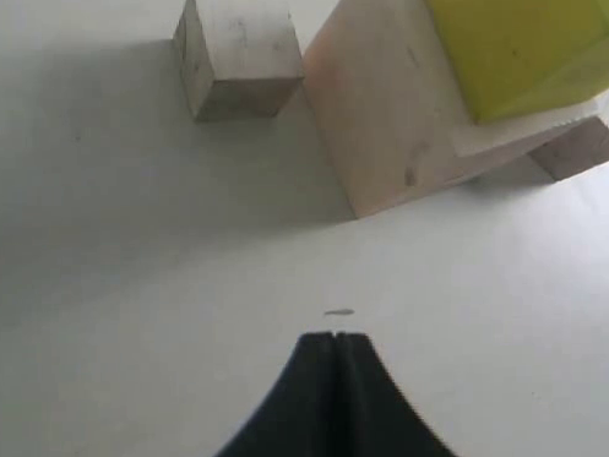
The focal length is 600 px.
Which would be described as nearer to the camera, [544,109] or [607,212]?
[544,109]

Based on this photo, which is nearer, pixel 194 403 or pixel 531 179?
pixel 194 403

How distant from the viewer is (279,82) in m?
0.238

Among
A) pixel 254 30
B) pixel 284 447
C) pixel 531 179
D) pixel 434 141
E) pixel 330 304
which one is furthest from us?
pixel 531 179

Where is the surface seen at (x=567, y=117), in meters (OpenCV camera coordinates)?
(0.101, -0.043, 0.227)

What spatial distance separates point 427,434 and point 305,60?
21.8 cm

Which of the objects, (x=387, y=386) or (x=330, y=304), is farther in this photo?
(x=330, y=304)

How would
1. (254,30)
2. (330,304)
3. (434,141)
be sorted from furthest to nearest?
(330,304) > (254,30) > (434,141)

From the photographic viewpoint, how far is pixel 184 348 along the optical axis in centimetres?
23.3

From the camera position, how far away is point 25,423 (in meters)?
0.208

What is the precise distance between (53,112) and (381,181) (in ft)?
0.429

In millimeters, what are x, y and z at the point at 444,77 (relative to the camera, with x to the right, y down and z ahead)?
(49, -53, 209)

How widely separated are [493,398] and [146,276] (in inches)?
6.48

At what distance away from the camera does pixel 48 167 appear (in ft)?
0.759

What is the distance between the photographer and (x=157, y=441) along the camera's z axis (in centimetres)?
22.1

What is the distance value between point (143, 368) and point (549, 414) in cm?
18.9

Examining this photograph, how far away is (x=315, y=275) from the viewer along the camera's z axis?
0.260 meters

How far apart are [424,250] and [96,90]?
15.9 cm

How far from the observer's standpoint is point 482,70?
0.649 ft

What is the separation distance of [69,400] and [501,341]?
0.622ft

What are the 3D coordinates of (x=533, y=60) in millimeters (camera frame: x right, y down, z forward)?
(69, -51, 179)

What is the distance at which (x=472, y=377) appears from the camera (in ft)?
0.905

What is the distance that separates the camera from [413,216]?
286mm
